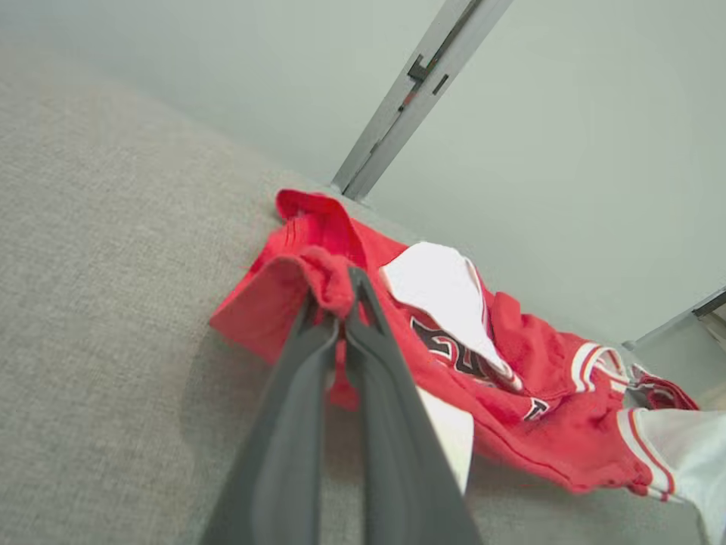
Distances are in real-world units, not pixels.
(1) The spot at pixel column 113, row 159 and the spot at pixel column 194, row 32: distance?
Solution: About 40.2 cm
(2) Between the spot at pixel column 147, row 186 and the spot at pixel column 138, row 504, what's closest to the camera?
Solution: The spot at pixel column 138, row 504
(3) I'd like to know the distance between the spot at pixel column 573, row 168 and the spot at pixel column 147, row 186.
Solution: About 74.6 cm
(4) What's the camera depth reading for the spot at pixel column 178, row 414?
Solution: About 15.6 cm
